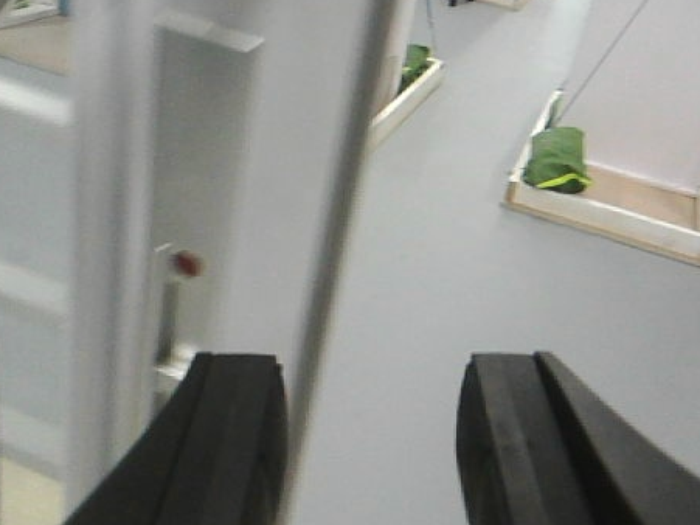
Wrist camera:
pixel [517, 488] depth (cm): 9.1
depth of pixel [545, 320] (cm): 194.2
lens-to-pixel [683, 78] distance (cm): 256.8
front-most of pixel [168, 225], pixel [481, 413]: pixel [481, 413]
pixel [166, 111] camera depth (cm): 23.2
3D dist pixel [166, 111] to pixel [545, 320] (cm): 180.5
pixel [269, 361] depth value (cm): 11.8
